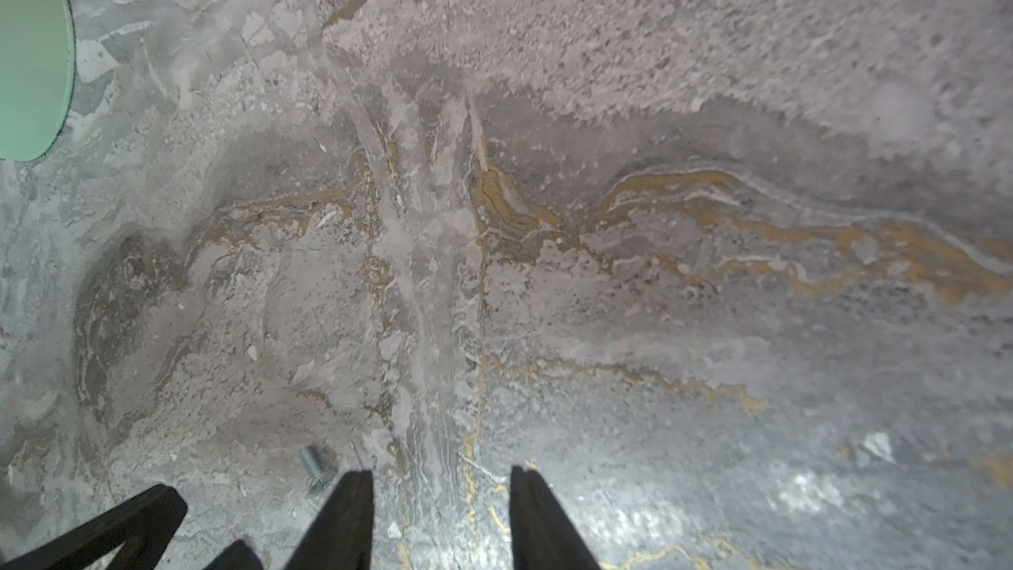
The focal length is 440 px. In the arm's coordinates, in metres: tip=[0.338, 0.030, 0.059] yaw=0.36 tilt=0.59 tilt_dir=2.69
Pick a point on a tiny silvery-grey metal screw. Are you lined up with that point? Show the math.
Tiny silvery-grey metal screw: at (320, 478)
Spot straight below the gripper: (513, 406)
Offset right in the picture ≈ -0.078 m
Offset up in the picture ≈ -0.041 m
Picture right, in the arm's axes = (cos(yaw), sin(yaw)) = (cos(0.36), sin(0.36)) = (0.936, 0.352)
Picture up, in the arm's axes = (-sin(yaw), cos(yaw)) = (-0.352, 0.936)
Move = offset right · picture right + offset up · picture up = -0.078 · (0.936, 0.352) + (-0.041) · (-0.352, 0.936) = (-0.059, -0.066) m
Target = tip + move = (0.338, 0.030) + (-0.059, -0.066) = (0.279, -0.036) m
Distance to move = √((-0.059)² + (-0.066)²) = 0.089 m
Lined up (within 0.02 m)? 0.089 ≥ 0.02, so no
